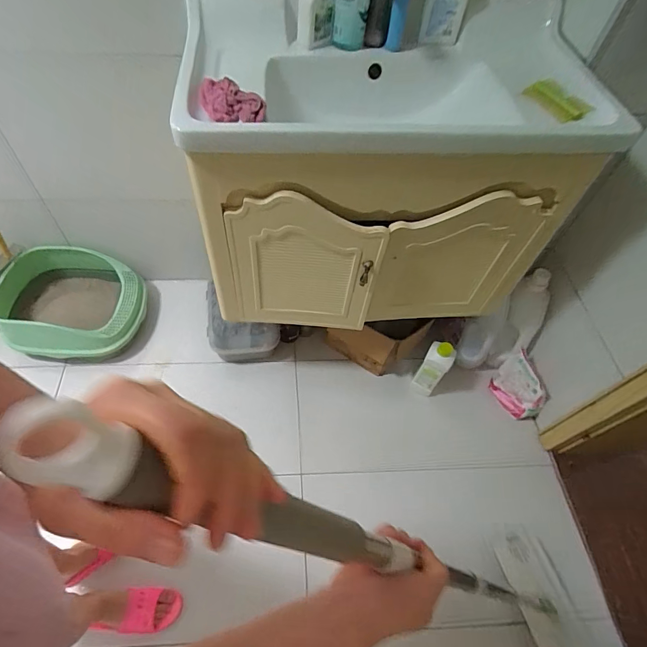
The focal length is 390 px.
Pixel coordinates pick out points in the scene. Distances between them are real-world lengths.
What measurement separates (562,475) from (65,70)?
1.831 meters

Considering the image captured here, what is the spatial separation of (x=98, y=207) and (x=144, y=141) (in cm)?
33.4

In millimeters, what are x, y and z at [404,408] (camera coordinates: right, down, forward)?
(269, 293, 1333)

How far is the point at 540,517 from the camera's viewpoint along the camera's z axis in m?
1.125

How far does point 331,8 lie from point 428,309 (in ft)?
2.264

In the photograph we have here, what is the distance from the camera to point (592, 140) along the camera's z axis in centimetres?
70.5

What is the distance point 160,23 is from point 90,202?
0.636 m

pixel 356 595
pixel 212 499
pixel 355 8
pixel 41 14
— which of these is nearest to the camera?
pixel 212 499

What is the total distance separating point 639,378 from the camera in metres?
0.945

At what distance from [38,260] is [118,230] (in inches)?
14.63

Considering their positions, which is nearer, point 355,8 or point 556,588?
point 355,8

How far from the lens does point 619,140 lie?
2.318 feet

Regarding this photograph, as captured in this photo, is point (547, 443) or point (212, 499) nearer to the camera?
point (212, 499)

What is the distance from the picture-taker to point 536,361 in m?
1.308

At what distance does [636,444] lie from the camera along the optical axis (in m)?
1.210

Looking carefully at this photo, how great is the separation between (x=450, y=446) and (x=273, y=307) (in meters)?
0.738

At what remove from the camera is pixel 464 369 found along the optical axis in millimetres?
1375

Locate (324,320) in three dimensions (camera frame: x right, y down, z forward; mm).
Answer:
(-2, -4, 1065)

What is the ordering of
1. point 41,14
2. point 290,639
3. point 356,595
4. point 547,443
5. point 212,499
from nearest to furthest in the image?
point 212,499 < point 290,639 < point 356,595 < point 41,14 < point 547,443

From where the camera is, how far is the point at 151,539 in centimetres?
14.9

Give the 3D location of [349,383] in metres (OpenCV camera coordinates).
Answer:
(0.089, 0.218, 1.401)

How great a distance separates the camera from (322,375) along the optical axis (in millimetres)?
1413

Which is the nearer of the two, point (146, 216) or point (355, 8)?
point (355, 8)
